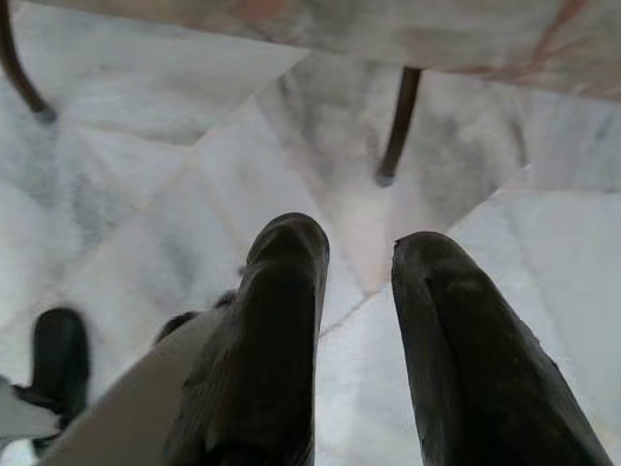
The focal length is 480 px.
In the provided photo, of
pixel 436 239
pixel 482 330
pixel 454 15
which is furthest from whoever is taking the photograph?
pixel 454 15

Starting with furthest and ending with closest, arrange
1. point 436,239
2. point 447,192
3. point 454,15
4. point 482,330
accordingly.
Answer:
point 447,192 → point 454,15 → point 436,239 → point 482,330

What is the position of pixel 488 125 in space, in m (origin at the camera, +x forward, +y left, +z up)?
(0.655, -0.252, 0.154)

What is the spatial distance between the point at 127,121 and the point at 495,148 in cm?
51.8

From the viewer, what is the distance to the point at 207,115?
66.0 cm

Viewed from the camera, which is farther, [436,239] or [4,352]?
[4,352]

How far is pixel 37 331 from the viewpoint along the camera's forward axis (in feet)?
2.072

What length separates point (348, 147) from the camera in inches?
25.89

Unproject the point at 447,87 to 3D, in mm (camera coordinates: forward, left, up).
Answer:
(656, -193, 207)

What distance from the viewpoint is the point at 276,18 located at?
37.4 cm

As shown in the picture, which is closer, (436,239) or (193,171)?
(436,239)

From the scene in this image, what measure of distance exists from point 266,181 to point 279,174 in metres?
0.021

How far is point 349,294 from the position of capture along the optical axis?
25.82 inches

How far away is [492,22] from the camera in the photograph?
0.332m

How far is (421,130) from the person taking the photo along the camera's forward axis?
656 mm

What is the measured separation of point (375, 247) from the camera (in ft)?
2.153

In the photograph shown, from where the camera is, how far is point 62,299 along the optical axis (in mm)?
656

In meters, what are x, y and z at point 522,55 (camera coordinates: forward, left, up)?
(0.375, -0.174, 0.146)

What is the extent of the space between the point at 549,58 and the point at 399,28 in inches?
5.01

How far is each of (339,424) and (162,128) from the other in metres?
0.478

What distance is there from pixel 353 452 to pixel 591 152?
542 millimetres

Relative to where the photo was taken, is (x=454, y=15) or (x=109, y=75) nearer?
(x=454, y=15)

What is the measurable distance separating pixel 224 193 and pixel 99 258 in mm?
191
